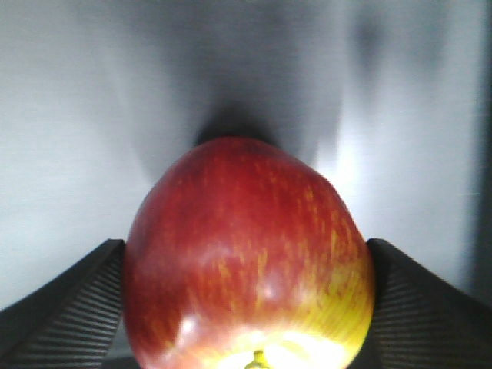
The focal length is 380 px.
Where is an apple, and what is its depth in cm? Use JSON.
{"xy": [248, 270], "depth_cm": 8.6}
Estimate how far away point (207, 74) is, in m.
0.14
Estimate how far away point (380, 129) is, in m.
0.15
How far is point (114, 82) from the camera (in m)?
0.15
